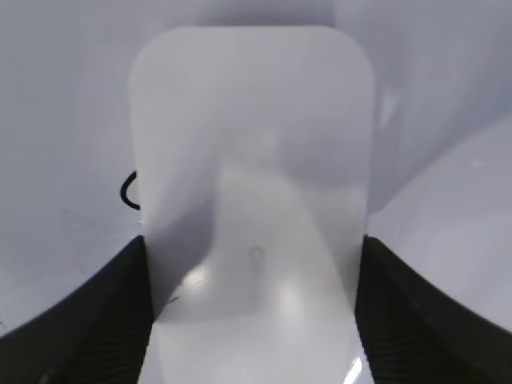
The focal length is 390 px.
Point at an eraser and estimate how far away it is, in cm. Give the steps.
Pixel: (251, 161)
Edge pixels: (141, 205), (366, 205)
Size in pixels = 366 - 141 = 225 px
Physical size ≈ 6.2 cm
Depth = focal length * physical size / size in pixels = 390 * 6.2 / 225 = 10.7 cm
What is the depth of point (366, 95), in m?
0.10
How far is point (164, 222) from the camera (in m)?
0.11
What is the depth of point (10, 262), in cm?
16.2
